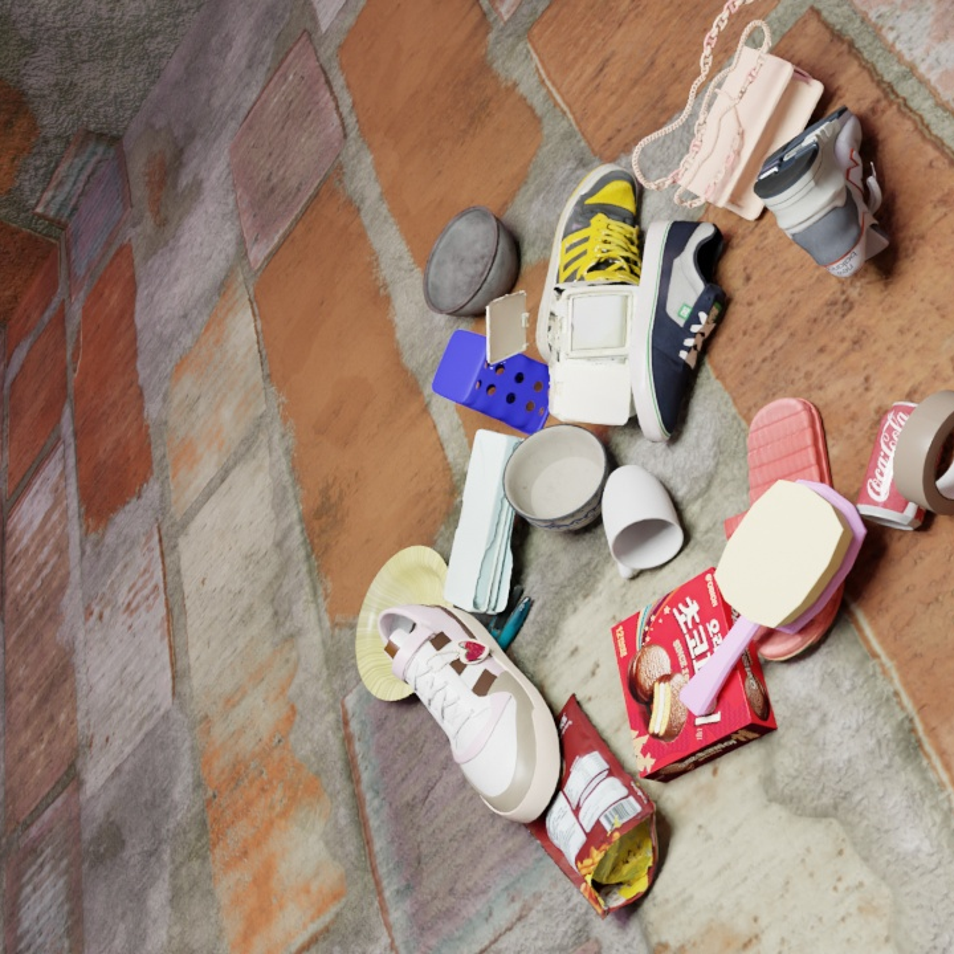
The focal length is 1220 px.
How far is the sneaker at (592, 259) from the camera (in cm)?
132.7
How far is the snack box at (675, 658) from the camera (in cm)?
111.1
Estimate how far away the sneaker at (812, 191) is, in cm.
110.9
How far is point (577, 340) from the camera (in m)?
1.185
